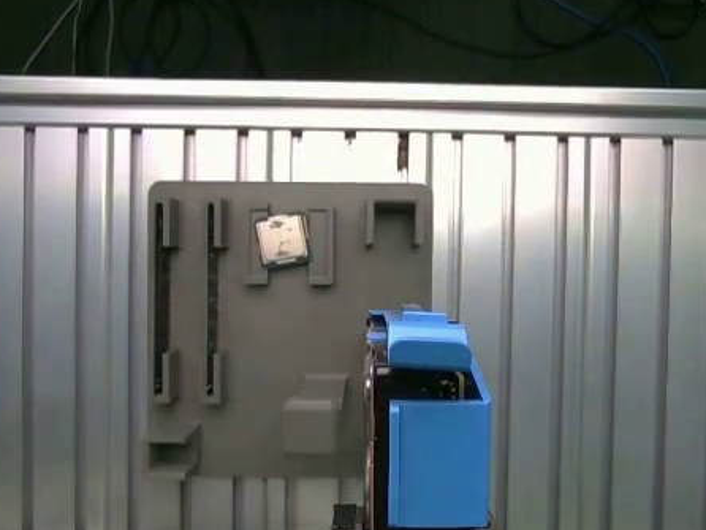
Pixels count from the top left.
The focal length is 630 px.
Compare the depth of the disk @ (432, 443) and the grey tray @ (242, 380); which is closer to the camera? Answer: the disk
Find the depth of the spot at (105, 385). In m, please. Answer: 0.5 m
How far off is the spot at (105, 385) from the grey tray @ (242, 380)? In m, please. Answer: 0.1 m
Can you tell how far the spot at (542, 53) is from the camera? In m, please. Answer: 1.3 m
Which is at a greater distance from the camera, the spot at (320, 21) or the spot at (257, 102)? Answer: the spot at (320, 21)
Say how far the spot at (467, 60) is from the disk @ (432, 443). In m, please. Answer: 1.3 m
